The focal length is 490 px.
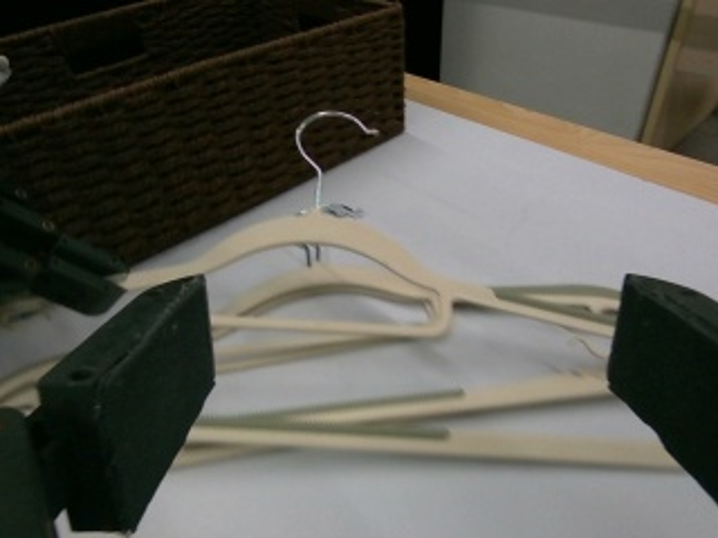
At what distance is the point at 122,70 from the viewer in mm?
533

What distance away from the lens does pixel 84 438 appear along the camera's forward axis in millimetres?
63

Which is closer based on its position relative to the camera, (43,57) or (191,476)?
(191,476)

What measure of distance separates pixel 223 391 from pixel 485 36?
149.3cm

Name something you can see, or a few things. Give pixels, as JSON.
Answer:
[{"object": "hangers", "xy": [517, 447]}]

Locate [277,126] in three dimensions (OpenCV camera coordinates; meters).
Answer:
(-0.066, -0.115, 0.394)

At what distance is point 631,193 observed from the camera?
0.379m

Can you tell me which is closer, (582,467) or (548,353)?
(582,467)

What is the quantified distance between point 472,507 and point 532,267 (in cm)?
17.0

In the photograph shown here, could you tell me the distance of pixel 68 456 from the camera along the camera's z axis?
0.064 metres

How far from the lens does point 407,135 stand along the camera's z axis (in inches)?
19.31

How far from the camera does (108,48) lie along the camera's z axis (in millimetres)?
516

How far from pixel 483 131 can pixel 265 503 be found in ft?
1.287

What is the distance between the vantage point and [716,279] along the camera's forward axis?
0.994ft

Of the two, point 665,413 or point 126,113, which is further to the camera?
point 126,113

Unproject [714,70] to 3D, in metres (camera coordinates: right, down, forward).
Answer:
(0.879, -0.491, 1.179)

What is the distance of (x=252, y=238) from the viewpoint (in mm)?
319

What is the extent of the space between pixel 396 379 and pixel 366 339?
0.035 meters
